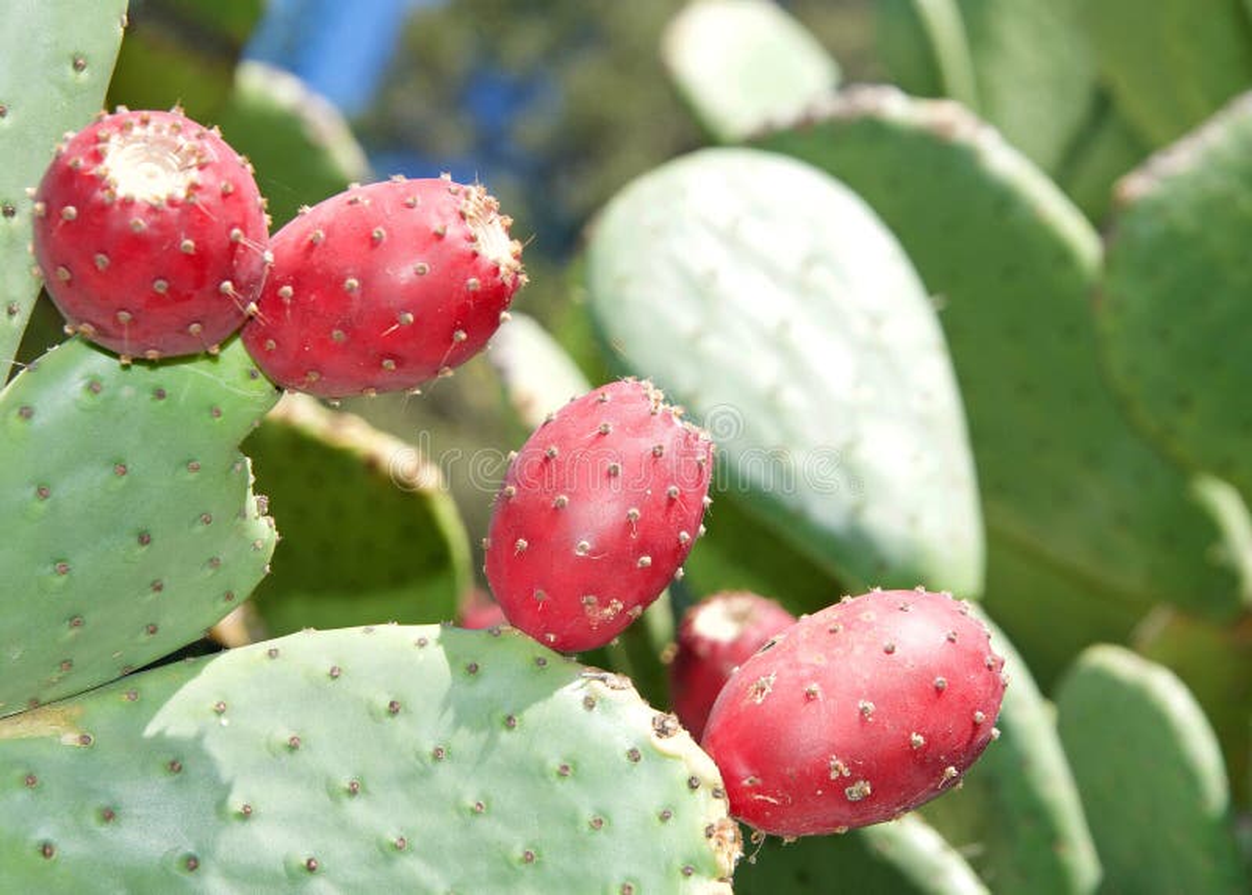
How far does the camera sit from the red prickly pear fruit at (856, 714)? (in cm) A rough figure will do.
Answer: 55 cm
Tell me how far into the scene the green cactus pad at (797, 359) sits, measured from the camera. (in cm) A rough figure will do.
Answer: 76 cm
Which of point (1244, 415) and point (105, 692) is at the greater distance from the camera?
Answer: Point (1244, 415)
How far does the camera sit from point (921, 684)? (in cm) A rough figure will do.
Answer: 55 cm
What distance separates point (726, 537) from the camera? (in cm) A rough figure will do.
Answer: 86 cm
